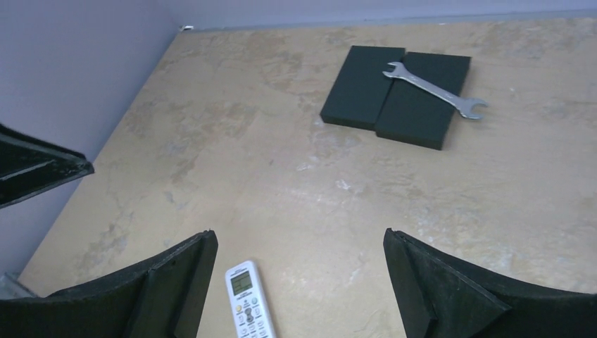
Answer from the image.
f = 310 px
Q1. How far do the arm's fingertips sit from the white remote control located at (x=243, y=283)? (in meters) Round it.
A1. My estimate: 0.32 m.

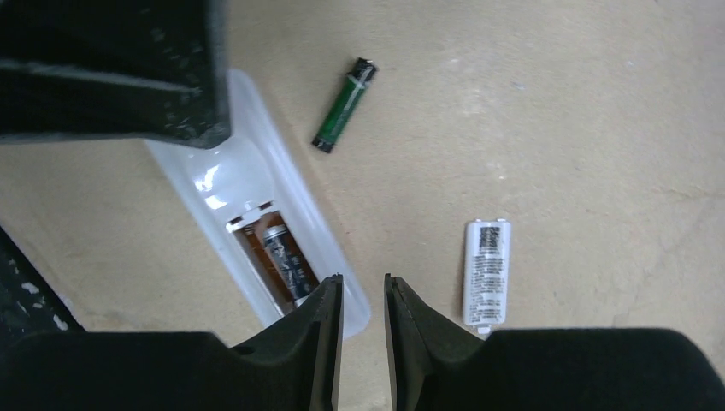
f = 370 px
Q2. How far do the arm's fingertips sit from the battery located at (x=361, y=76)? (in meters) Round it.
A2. My estimate: 0.08 m.

